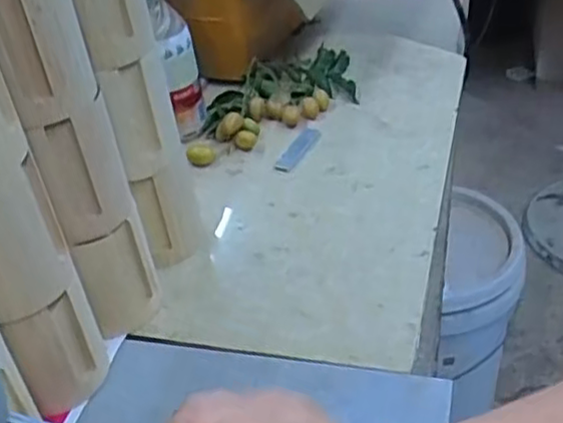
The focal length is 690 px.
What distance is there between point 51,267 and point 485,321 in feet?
2.400

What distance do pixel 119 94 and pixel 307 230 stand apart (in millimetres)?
215

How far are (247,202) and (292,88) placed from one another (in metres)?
0.200

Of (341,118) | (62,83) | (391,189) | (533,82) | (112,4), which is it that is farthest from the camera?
(533,82)

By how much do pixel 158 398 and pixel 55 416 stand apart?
75 mm

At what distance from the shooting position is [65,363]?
0.488 metres

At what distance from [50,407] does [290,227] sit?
0.261 metres

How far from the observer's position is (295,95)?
80.4 centimetres

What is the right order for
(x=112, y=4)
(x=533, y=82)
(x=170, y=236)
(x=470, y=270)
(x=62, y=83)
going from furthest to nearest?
1. (x=533, y=82)
2. (x=470, y=270)
3. (x=170, y=236)
4. (x=112, y=4)
5. (x=62, y=83)

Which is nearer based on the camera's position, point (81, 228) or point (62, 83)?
point (62, 83)

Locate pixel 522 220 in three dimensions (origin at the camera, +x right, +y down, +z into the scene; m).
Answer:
(0.572, 0.020, 1.655)

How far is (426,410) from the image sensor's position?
479 mm

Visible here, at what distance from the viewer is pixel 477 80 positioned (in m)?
2.082

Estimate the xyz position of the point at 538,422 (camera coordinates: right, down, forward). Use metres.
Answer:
(0.111, 0.091, 0.301)

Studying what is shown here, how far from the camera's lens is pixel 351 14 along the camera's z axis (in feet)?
3.312

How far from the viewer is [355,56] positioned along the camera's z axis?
89.9cm

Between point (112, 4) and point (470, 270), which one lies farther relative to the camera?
point (470, 270)

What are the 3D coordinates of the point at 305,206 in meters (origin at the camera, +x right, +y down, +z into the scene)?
(0.022, -0.004, 0.660)

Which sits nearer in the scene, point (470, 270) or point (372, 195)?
point (372, 195)

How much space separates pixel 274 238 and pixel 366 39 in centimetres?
41.5

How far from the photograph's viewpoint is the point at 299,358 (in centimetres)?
52.1

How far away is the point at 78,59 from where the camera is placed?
457 mm

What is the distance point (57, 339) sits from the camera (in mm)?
475
